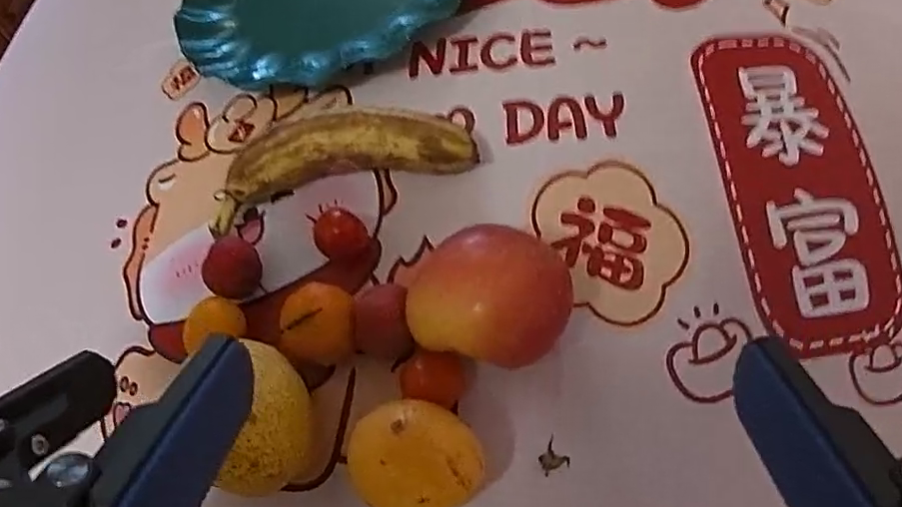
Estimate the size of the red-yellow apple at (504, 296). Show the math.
Actual span ≈ 6.7 cm
Edges: (414, 275), (570, 312)
Apparent span = √((570 − 414)² + (312 − 275)²) = 160 px
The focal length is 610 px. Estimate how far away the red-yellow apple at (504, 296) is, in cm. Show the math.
Depth = focal length × actual span ÷ apparent span = 610 × 6.7 ÷ 160 = 25.5 cm
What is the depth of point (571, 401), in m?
0.264
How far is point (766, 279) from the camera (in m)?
0.282
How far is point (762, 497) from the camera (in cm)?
22.7
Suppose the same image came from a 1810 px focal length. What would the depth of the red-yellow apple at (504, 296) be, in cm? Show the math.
Depth = focal length × actual span ÷ apparent span = 1810 × 6.7 ÷ 160 = 75.8 cm
